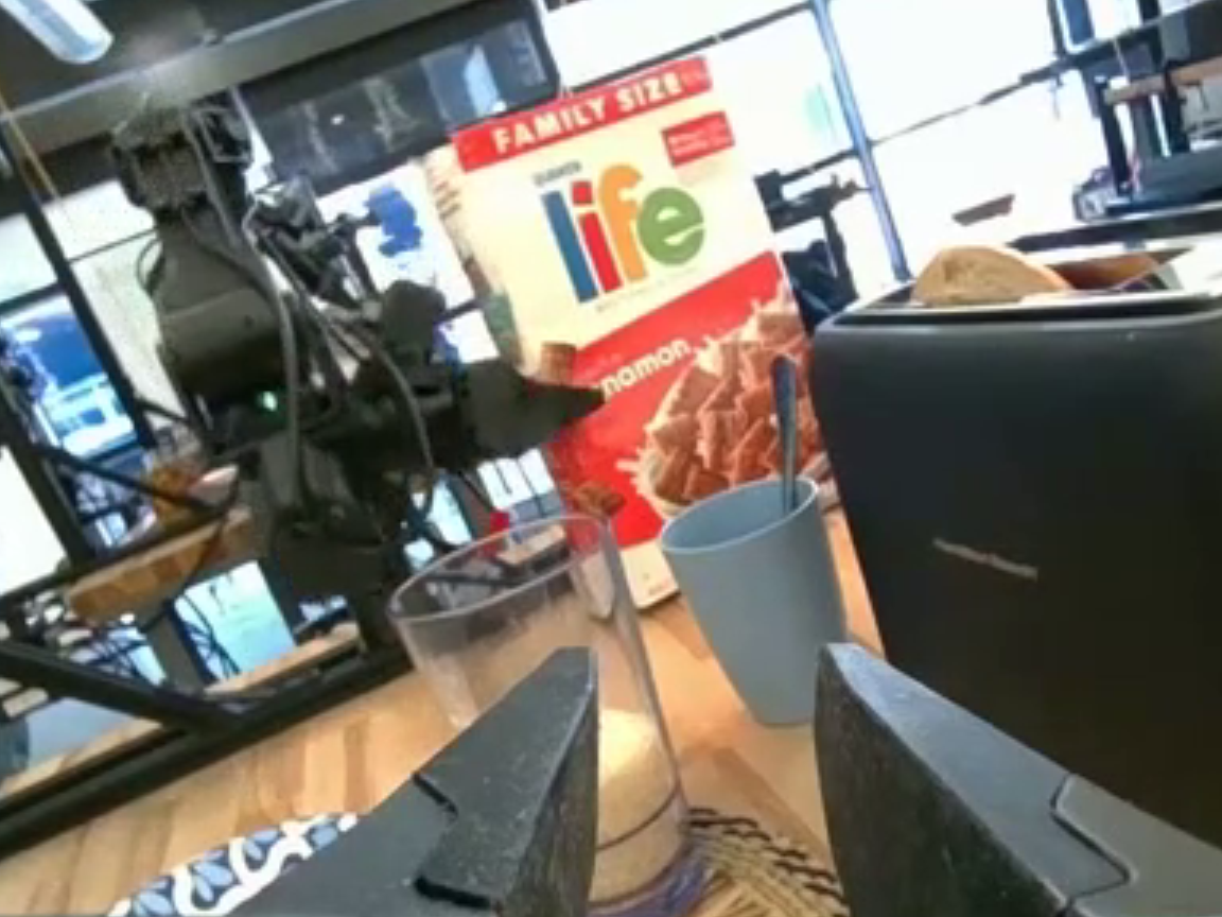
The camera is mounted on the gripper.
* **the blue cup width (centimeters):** 6.5
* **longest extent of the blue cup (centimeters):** 11.7
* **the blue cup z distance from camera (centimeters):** 45.0
